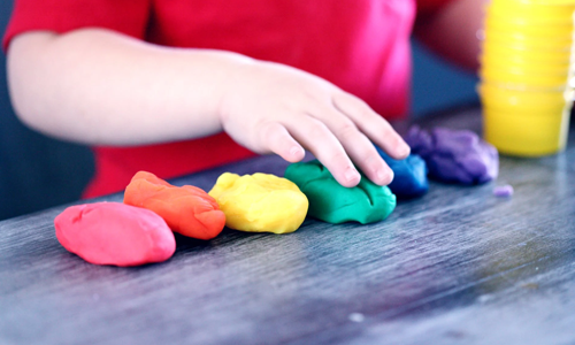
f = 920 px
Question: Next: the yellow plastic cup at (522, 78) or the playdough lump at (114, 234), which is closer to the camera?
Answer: the playdough lump

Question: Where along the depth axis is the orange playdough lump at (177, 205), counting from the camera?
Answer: 502 millimetres

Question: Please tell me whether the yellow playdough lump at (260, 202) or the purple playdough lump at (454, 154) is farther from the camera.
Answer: the purple playdough lump

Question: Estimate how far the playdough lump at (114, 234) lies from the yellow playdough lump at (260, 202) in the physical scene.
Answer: 83 millimetres

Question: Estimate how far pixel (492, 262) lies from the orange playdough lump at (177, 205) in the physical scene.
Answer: 171 millimetres

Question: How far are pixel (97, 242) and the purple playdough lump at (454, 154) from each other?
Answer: 246 millimetres

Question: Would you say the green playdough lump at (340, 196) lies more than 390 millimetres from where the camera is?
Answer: yes

